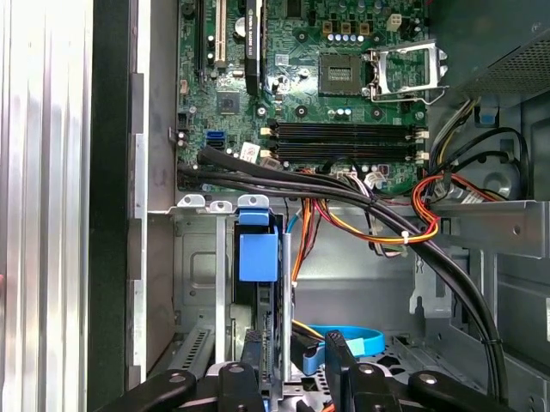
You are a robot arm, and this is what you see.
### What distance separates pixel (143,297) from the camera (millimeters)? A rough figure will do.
approx. 176 millimetres

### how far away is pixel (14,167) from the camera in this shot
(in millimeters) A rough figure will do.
approx. 336 millimetres

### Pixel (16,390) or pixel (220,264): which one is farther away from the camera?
pixel (16,390)

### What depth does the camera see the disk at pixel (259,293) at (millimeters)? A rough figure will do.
approx. 193 millimetres

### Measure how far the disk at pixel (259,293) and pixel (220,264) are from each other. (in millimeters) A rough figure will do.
approx. 28 millimetres

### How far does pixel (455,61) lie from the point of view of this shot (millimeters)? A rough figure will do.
approx. 299 millimetres

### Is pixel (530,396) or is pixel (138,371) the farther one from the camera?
pixel (530,396)

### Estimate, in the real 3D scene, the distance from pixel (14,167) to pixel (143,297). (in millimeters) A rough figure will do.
approx. 265 millimetres

